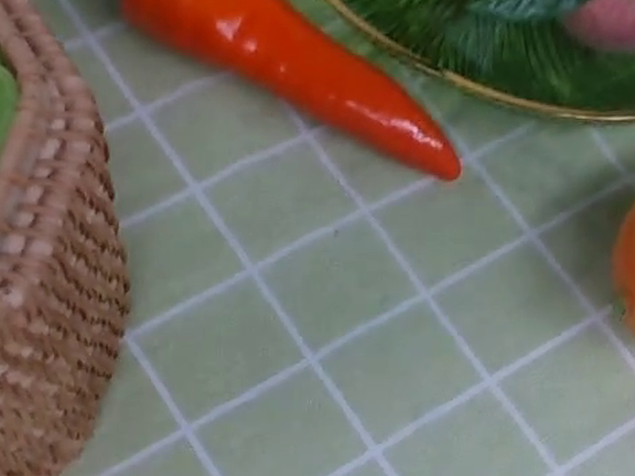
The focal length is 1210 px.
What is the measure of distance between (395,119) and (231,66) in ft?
0.216

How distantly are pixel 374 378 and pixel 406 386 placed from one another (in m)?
0.011

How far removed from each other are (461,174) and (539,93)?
0.045 metres

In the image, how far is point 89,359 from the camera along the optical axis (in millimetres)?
362

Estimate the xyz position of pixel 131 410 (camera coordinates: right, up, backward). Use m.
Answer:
(-0.061, -0.057, -0.405)

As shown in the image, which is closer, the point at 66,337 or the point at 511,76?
the point at 66,337

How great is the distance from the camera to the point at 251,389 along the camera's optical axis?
0.412 meters

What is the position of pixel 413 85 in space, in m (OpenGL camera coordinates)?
(0.038, 0.060, -0.481)

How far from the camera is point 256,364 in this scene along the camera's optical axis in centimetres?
41.7

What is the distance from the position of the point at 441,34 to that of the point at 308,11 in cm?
5.6

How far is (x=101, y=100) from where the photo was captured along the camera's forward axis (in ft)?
1.552

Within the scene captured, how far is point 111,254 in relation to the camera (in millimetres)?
363

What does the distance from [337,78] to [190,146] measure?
0.206 ft

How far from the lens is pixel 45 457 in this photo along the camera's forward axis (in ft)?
1.204

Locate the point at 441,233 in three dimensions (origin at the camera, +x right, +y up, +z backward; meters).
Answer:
(0.046, 0.002, -0.451)

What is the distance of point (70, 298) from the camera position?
12.68 inches

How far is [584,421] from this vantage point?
0.413m

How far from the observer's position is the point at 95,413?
0.385 m

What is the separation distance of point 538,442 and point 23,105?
0.207 metres

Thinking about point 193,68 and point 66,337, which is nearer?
point 66,337
